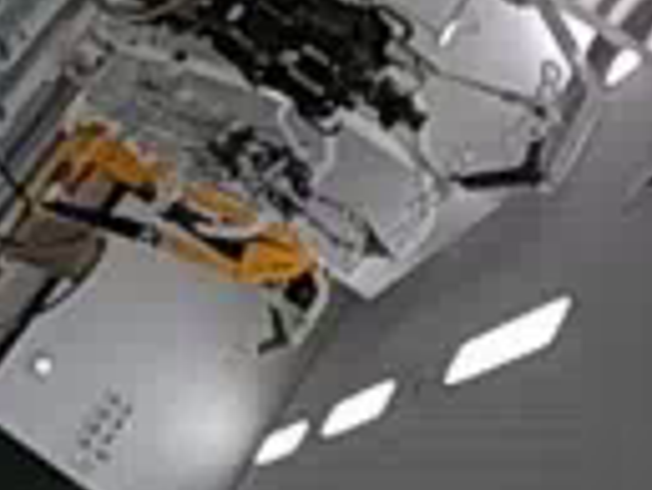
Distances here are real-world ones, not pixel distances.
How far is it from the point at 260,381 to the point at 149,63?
5232mm

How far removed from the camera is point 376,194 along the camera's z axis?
663.4 cm

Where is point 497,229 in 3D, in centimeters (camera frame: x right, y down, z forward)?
(108.8, -11.6, 758.1)

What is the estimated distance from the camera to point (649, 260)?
5.129 metres

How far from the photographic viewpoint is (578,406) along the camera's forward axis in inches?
191.98

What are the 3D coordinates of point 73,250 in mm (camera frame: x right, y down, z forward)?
(-1067, 26, 4535)

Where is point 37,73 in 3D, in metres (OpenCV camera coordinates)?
(-1.220, -0.726, 4.483)

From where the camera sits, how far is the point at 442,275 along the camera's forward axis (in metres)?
8.201

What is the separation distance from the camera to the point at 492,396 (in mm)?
5884

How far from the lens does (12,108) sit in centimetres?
446.6

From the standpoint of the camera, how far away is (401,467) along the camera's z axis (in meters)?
6.521

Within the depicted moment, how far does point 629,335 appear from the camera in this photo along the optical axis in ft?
15.967

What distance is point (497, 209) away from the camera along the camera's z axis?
25.477ft
